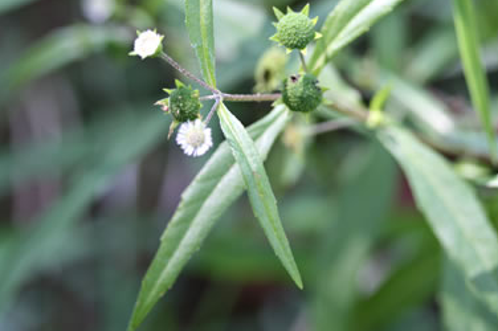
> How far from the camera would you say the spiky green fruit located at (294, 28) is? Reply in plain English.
From the lens, the spiky green fruit located at (294, 28) is about 179 mm away.
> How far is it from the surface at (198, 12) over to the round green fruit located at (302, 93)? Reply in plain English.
Taking depth into account, the surface at (198, 12) and the round green fruit located at (302, 93) are 25 mm apart.
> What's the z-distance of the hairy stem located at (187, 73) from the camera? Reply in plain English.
The range from the camera to the hairy stem located at (187, 73) is 179 mm.
